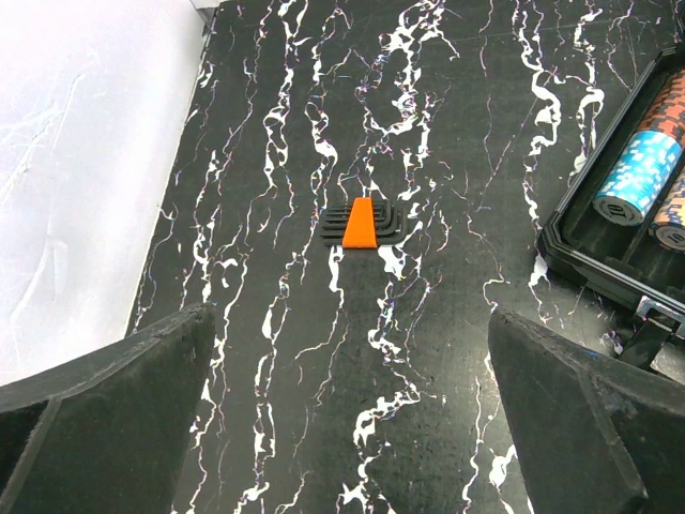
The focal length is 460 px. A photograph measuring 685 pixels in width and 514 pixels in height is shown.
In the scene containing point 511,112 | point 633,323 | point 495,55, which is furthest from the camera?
point 495,55

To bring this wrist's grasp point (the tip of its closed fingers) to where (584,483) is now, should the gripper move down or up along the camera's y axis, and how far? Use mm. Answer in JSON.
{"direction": "down", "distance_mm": 24}

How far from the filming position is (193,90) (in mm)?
564

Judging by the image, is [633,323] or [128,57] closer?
[633,323]

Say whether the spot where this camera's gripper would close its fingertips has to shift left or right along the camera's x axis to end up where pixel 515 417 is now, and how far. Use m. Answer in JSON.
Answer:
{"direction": "right", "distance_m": 0.045}

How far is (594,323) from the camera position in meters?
0.358

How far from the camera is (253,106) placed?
52.7 cm

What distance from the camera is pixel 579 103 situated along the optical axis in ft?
1.415

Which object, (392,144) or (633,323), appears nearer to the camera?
(633,323)

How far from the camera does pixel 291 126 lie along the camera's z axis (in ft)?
1.650

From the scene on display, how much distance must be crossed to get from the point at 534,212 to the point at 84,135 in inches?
16.95

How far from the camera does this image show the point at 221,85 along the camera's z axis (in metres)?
0.552

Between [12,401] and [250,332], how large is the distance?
357 millimetres

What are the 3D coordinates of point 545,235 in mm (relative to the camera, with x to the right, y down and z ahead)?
(155, -17, 348)

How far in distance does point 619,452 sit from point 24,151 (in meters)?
0.465

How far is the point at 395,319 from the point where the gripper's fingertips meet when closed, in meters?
0.255

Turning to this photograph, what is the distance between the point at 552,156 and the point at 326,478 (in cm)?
34.1

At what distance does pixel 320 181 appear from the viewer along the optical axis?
1.536 feet

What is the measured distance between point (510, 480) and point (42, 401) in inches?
13.46

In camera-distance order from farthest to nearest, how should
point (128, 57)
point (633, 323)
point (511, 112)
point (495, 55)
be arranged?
point (128, 57), point (495, 55), point (511, 112), point (633, 323)

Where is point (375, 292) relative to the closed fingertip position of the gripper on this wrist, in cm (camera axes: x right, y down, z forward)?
(2.7, 1.3, 26.2)

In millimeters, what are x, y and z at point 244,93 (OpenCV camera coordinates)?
(-113, -188, 537)

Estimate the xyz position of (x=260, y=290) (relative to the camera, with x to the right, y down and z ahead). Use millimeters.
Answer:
(-77, 32, 440)

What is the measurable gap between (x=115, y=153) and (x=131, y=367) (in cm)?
45.9

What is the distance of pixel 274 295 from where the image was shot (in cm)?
43.5

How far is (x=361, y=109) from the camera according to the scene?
489mm
